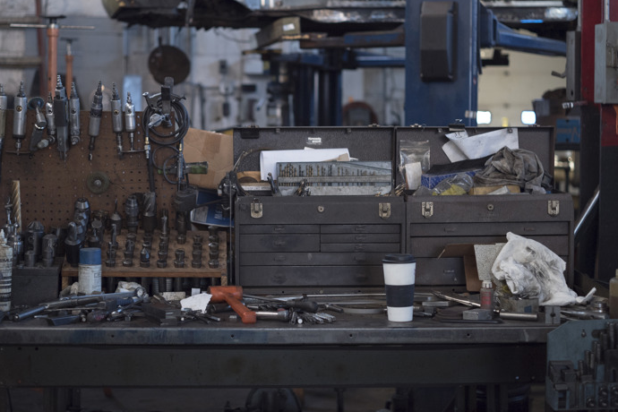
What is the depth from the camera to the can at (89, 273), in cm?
318.0
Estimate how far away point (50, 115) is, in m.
3.44
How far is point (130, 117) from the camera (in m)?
3.50
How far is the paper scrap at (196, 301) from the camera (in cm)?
306.0
